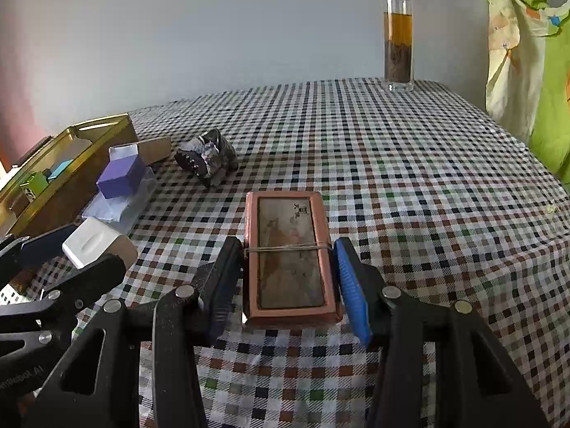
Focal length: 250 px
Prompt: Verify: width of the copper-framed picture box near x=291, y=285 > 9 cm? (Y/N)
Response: N

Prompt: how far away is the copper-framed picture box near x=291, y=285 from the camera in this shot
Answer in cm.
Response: Approx. 9.9 cm

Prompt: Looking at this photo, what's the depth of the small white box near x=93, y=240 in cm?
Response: Approx. 11.1 cm

